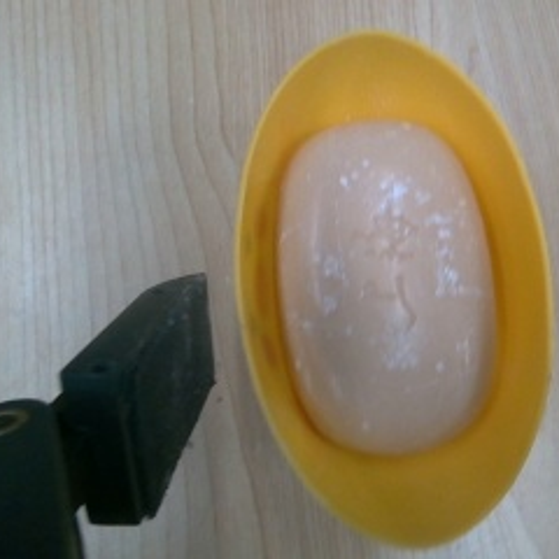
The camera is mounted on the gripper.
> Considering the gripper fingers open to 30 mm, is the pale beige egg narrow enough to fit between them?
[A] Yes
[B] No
B
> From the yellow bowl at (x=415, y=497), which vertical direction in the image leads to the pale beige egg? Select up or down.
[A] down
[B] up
B
